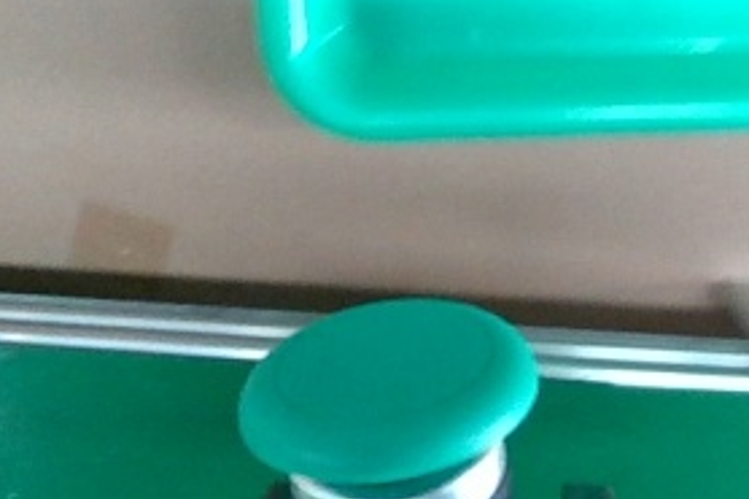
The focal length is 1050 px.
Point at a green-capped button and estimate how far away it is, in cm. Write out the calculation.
Pixel: (394, 392)
Edges: (242, 422), (535, 363)
Span in the image = sqrt((535 - 242)^2 + (422 - 363)^2) = 299 px
True span ≈ 3.7 cm
Distance from the camera = focal length * true span / span in the image = 1050 * 3.7 / 299 = 13.0 cm
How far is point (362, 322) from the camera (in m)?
0.146
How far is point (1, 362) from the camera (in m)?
0.258
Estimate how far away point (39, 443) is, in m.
0.264
